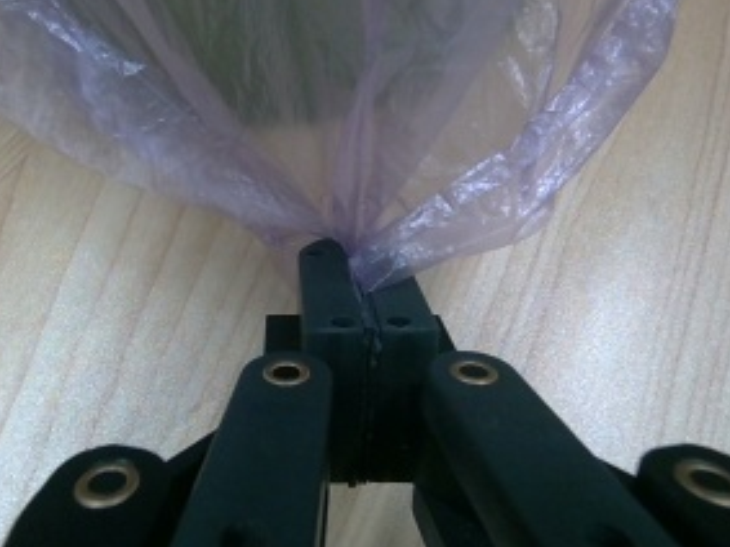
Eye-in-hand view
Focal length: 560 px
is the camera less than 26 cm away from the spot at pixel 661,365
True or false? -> true
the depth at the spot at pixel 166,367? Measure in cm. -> 10.6 cm
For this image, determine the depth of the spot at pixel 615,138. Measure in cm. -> 12.5 cm
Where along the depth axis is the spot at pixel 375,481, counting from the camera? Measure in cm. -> 8.5 cm
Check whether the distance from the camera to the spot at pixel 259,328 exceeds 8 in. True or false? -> false
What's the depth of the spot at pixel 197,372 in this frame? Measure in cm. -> 10.6 cm
